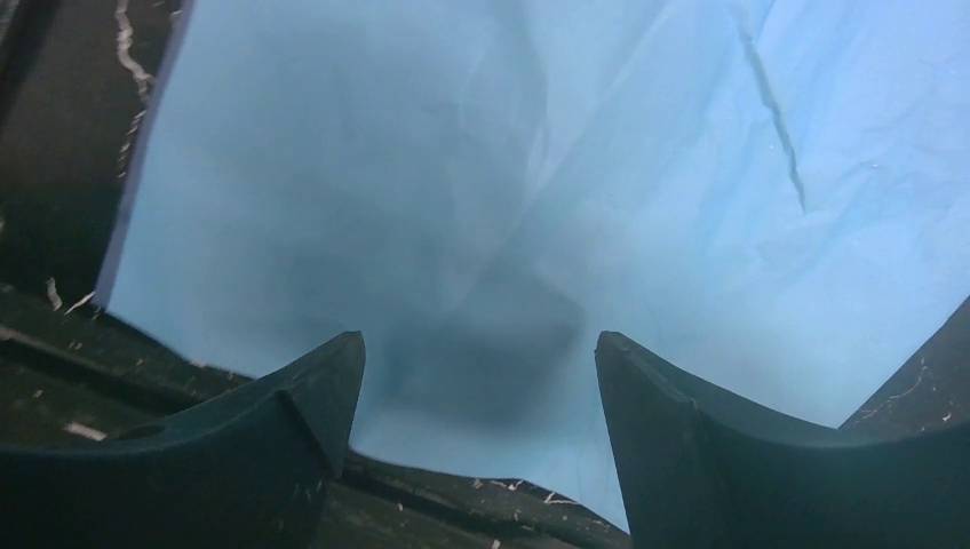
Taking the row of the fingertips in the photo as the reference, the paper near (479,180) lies above it.
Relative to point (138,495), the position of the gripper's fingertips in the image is higher.
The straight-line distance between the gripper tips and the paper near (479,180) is 2in.
